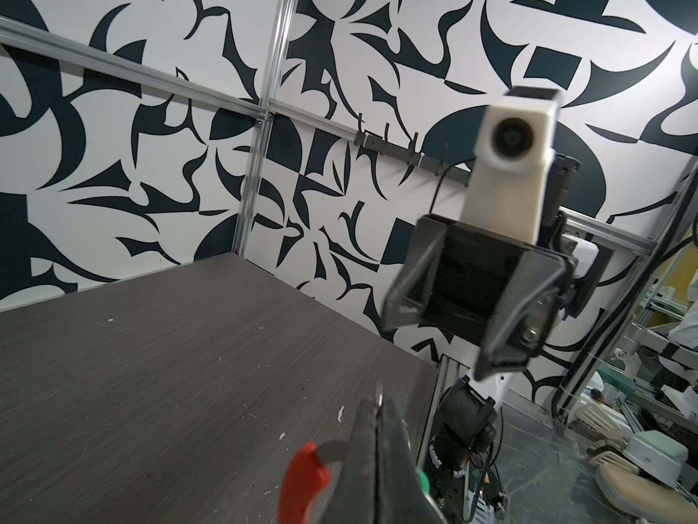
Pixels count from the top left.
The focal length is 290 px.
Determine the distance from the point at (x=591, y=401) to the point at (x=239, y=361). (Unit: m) Roughly 0.818 meters.
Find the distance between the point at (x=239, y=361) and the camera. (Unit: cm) Roughly 59.2 centimeters.
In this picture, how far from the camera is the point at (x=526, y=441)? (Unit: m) Roughly 0.606 meters.
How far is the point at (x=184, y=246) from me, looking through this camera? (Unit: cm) Roughly 84.8 centimeters.
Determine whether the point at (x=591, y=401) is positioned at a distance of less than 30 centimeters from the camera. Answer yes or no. No.
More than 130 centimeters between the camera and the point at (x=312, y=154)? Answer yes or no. No.
